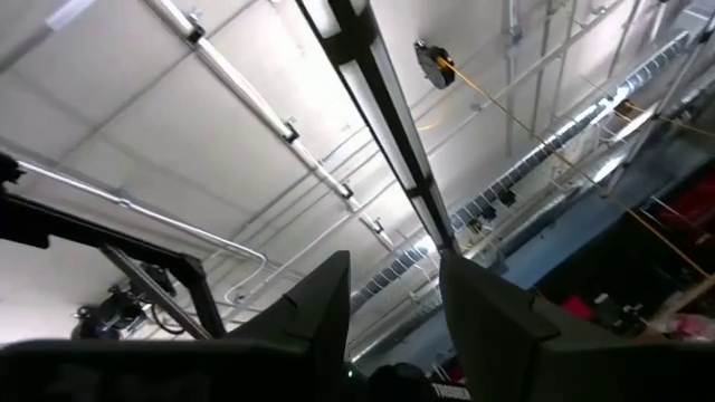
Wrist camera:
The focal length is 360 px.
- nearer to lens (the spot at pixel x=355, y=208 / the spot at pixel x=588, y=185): The spot at pixel x=355, y=208
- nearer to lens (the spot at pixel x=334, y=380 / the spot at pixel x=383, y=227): The spot at pixel x=334, y=380
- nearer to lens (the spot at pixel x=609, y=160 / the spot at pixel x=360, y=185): The spot at pixel x=360, y=185
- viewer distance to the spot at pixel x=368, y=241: 402 cm
